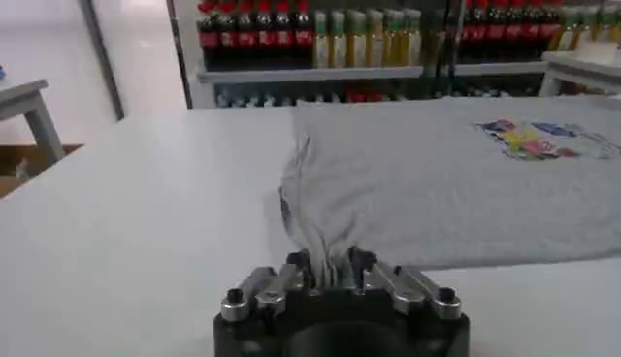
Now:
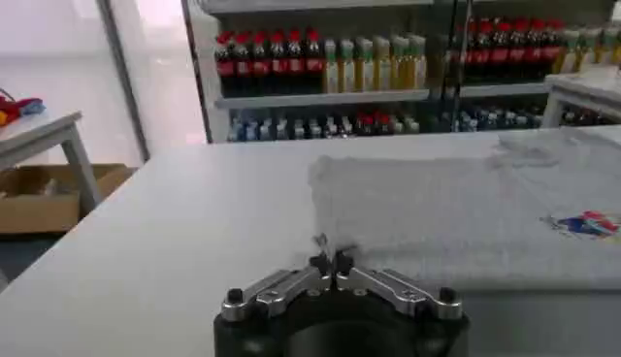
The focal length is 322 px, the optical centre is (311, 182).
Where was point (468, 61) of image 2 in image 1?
[464, 37]
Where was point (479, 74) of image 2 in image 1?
[475, 51]
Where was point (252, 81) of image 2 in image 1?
[237, 54]
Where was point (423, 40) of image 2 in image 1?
[418, 13]
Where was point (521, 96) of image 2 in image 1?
[516, 75]
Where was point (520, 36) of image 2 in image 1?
[517, 12]
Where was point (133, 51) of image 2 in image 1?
[110, 23]
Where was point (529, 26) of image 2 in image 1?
[526, 2]
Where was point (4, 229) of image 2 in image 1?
out of view
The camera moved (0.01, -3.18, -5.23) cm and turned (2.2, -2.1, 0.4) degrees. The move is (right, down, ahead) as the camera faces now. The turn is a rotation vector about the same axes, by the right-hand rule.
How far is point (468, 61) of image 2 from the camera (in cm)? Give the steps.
Match in image 1: (464, 37)
Lens distortion: small
With the camera's turn undone = (464, 37) rotated by (-2.2, 2.1, -0.4) degrees = (475, 48)
Shift in y = 48 − 61 = -13 px
Pixels from centre = 48 − 182 = -134 px
Depth = (focal length × move down − pixels from centre × move ahead) / shift = (322 × (-3.18) − (-134) × (-5.23)) / (-13) = (-1023.96 − 700.82) / (-13) = -1724.78 / (-13) = 132.7 cm
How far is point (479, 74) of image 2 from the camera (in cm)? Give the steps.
Match in image 1: (475, 51)
Lens distortion: small
With the camera's turn undone = (475, 51) rotated by (-2.2, 2.1, -0.4) degrees = (487, 62)
Shift in y = 62 − 74 = -12 px
Pixels from centre = 62 − 182 = -120 px
Depth = (focal length × move down − pixels from centre × move ahead) / shift = (322 × (-3.18) − (-120) × (-5.23)) / (-12) = (-1023.96 − 627.6) / (-12) = -1651.56 / (-12) = 137.6 cm
